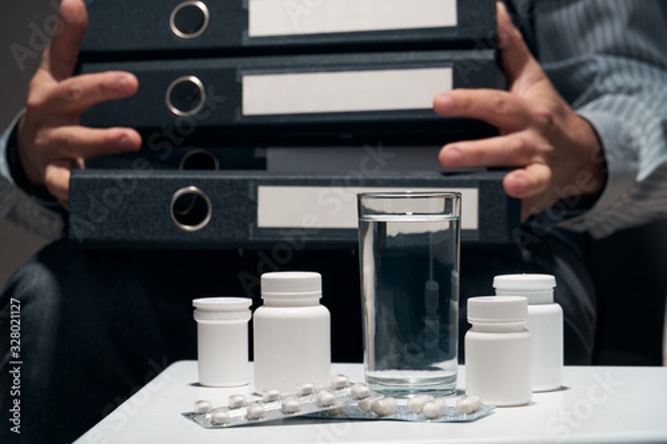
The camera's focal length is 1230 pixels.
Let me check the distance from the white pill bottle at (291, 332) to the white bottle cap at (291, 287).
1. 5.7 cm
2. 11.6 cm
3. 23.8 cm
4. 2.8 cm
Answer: 4
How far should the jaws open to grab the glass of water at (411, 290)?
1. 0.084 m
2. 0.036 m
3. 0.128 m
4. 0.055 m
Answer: 4
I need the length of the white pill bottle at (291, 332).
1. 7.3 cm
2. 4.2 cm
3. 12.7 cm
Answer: 1
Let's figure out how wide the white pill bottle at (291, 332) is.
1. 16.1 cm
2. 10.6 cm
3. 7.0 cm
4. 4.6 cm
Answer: 4
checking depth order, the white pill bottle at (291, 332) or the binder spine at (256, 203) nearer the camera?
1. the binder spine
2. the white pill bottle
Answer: 2
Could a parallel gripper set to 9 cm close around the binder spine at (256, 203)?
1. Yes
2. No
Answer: 1
